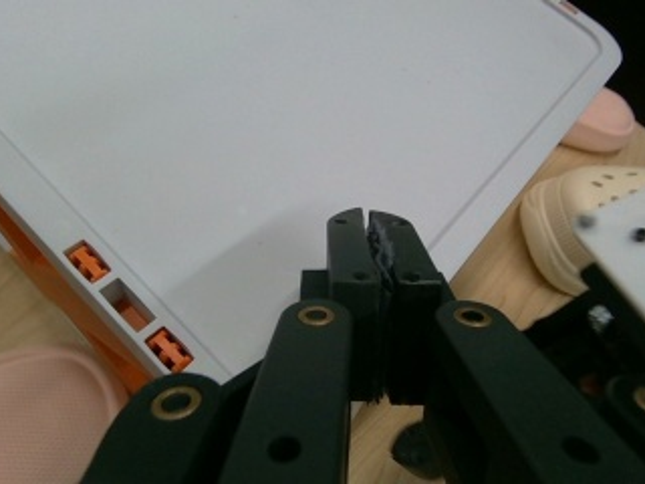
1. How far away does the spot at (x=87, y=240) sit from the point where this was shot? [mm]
96
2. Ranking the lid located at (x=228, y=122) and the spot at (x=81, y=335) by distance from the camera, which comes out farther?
spot at (x=81, y=335)
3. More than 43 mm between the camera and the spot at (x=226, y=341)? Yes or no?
yes
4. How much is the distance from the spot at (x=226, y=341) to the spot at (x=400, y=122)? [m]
0.09
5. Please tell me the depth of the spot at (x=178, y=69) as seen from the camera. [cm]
13
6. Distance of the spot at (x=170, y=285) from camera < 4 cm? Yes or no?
no
